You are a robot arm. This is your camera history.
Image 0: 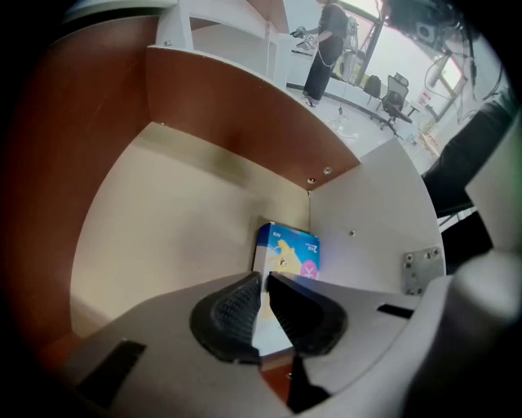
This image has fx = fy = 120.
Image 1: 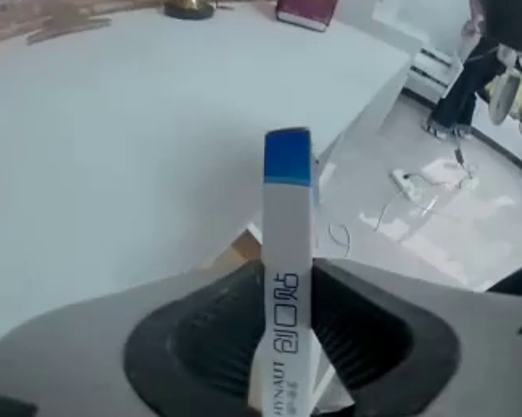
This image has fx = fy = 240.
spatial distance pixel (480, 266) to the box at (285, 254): 169.6 cm
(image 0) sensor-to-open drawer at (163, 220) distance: 10.2 cm
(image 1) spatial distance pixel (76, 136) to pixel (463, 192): 206.6 cm
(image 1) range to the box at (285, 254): 10.9 cm
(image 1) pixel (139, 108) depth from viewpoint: 26.9 cm
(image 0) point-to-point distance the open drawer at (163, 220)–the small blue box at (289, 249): 13.6 cm
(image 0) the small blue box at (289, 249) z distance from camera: 13.1 cm
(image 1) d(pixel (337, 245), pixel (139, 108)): 100.2 cm
